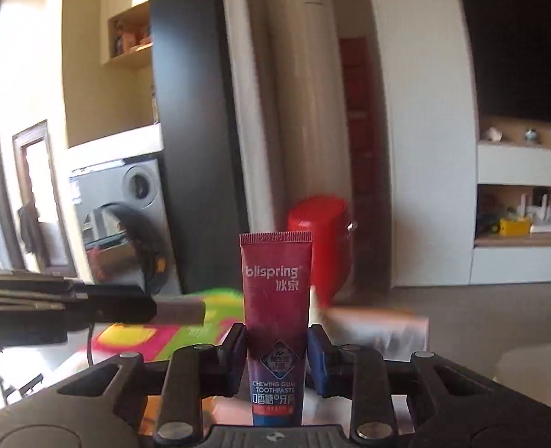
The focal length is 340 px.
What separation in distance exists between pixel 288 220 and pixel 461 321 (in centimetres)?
93.9

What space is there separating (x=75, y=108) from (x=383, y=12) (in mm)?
1691

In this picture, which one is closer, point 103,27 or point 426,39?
point 426,39

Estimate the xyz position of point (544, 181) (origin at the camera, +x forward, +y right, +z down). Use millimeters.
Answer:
(1371, 1434, -261)

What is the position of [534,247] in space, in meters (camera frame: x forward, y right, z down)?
(1.444, 1.419, 0.096)

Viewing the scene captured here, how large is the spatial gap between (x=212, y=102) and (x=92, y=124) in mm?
935

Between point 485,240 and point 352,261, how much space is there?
0.83m

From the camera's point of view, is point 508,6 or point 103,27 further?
point 103,27

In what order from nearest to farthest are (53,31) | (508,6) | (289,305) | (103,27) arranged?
(289,305) → (508,6) → (53,31) → (103,27)

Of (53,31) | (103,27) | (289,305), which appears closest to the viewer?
(289,305)

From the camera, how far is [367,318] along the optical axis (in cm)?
42.1

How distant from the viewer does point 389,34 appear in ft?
4.58

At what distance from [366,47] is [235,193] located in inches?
45.64

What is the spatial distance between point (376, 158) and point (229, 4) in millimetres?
1124

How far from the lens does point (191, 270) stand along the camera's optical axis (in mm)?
1493

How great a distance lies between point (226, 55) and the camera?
3.929ft

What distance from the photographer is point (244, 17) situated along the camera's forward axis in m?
1.12

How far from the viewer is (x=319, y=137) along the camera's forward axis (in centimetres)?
148.3

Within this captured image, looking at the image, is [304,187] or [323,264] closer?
[323,264]

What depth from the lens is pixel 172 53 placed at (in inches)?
48.46

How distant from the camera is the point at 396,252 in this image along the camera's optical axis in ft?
5.53

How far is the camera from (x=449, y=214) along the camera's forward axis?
5.090ft

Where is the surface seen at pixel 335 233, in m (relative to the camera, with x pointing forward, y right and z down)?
(1.246, 0.224, 0.034)
